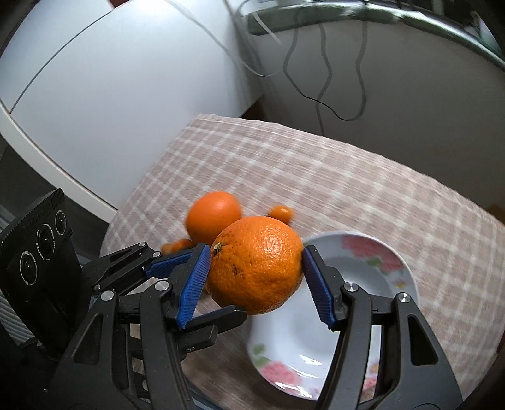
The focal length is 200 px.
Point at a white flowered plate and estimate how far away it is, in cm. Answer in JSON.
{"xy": [407, 271], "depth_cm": 13.8}
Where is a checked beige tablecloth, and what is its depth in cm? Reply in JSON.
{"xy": [347, 177], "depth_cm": 25.0}
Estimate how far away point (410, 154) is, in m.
0.444
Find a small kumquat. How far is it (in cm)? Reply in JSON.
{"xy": [281, 213], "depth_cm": 23.7}
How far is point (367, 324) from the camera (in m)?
0.050
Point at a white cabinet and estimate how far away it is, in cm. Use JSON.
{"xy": [110, 95], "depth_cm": 29.6}
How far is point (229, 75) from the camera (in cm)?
52.1
